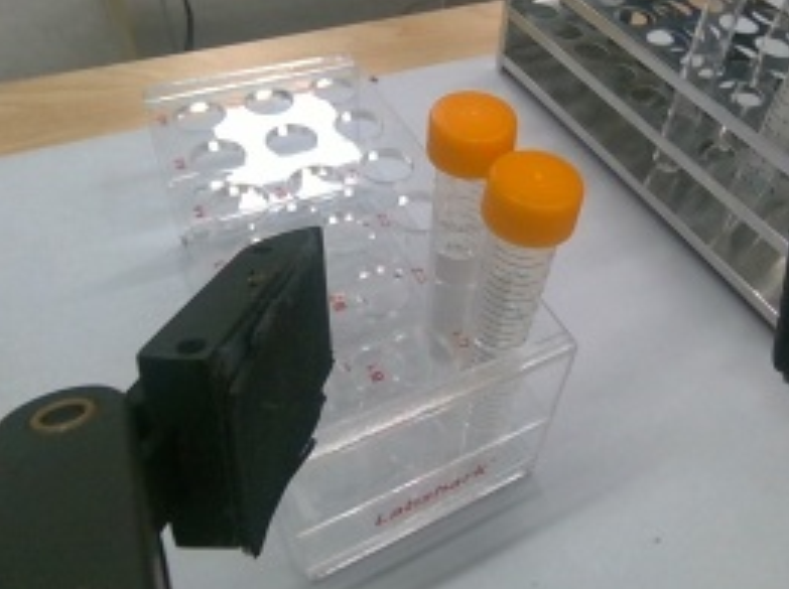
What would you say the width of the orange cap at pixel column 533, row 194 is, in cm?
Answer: It's about 2.0 centimeters across.
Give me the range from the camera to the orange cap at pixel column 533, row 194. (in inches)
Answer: About 5.3 inches from the camera.
